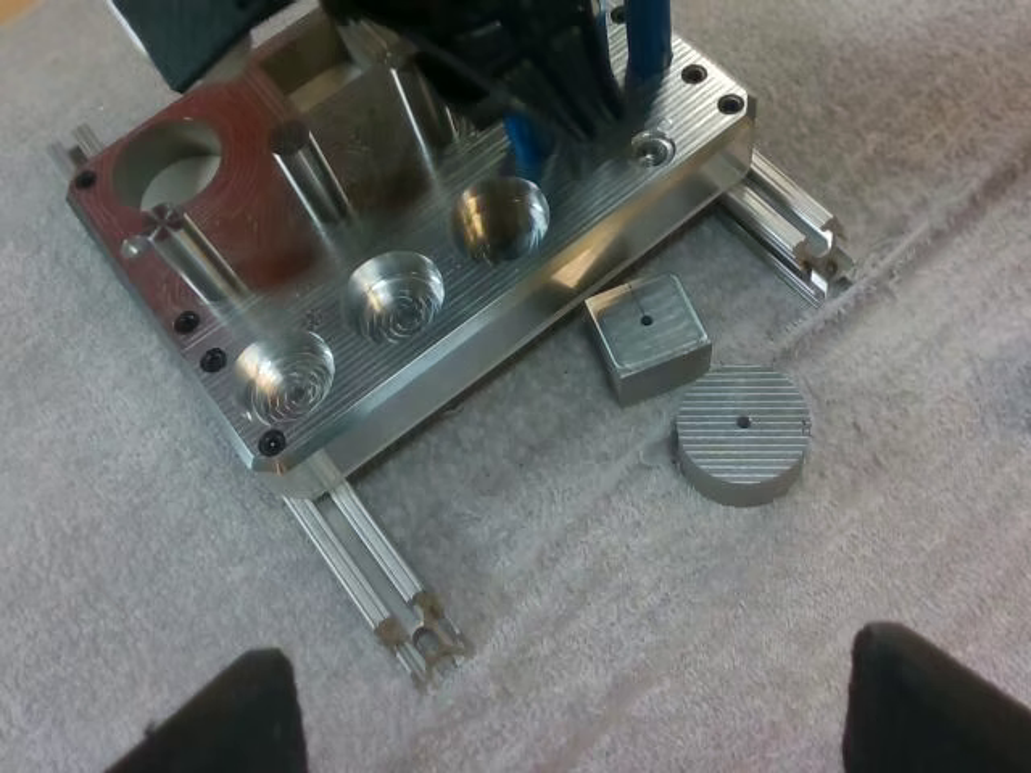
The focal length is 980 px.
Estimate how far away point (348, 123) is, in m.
0.42
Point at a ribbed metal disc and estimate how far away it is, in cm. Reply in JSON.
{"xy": [743, 417], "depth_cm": 37.3}
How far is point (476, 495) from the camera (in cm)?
40.5
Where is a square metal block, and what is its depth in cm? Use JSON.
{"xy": [653, 338], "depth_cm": 39.0}
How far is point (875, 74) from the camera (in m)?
0.46
